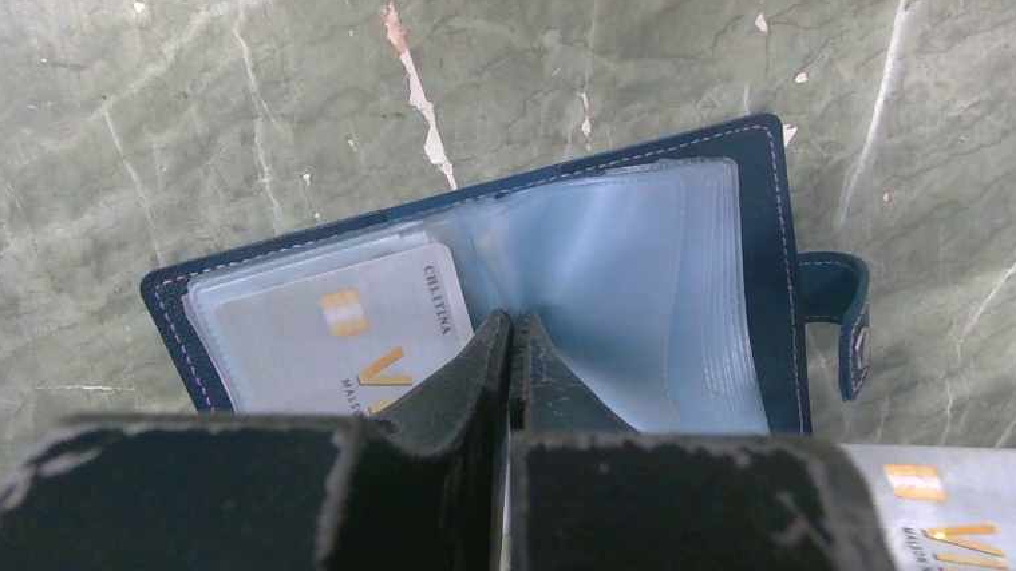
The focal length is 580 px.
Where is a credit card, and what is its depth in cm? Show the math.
Position in the image: (333, 340)
Edge pixels: (224, 376), (466, 311)
Span in the image = √((466 − 224)² + (376 − 311)²) = 251 px
Actual span ≈ 6.3 cm
Distance = focal length × actual span / span in the image = 580 × 6.3 / 251 = 14.6 cm
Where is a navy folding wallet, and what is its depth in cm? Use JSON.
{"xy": [806, 286], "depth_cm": 16.2}
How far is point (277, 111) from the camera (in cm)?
13.0
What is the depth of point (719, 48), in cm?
14.0
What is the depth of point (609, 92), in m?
0.140
